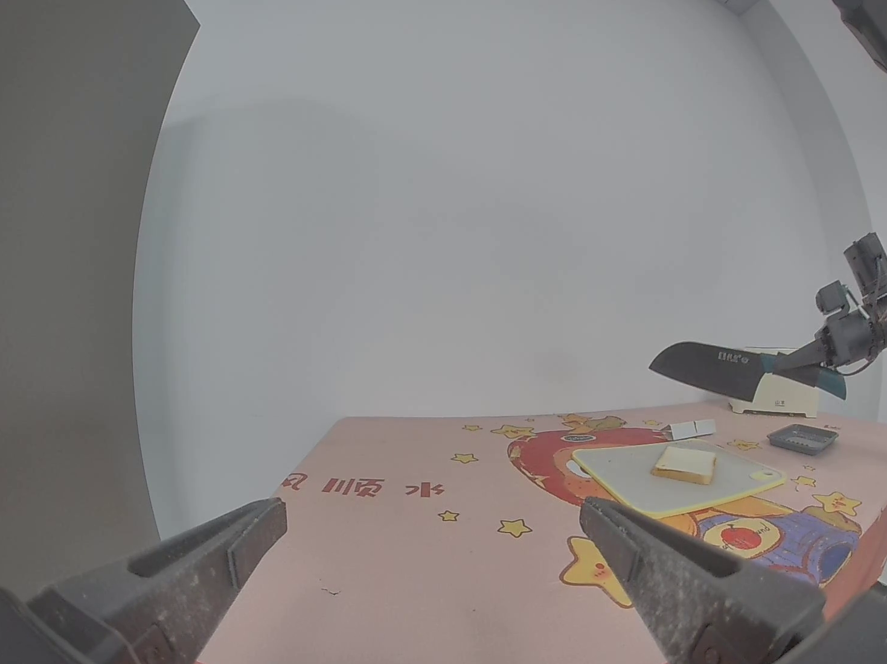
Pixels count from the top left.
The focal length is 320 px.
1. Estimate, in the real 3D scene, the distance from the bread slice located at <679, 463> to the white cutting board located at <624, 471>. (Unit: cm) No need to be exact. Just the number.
8
